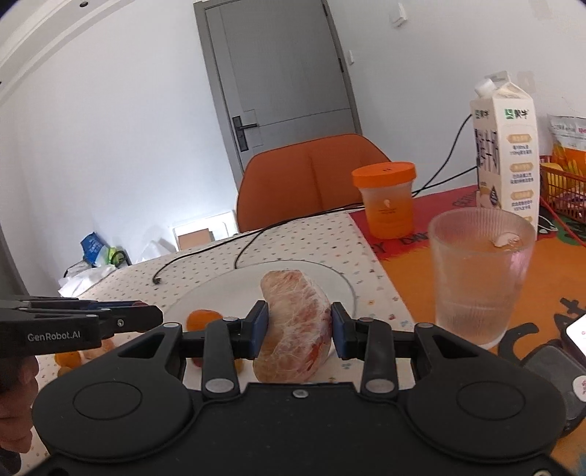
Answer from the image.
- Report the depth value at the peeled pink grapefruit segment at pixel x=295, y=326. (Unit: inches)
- Its depth is about 5.0 inches.
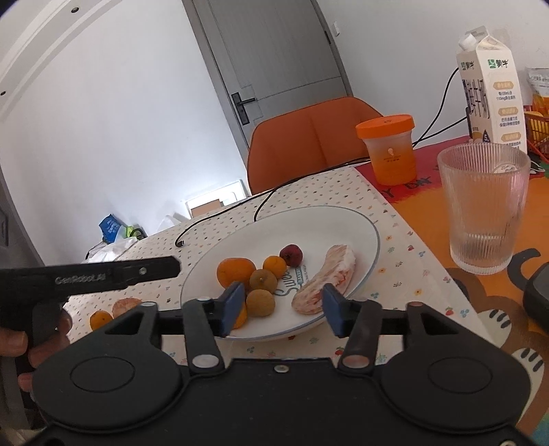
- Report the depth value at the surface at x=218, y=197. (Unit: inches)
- Its depth is about 72.9 inches.
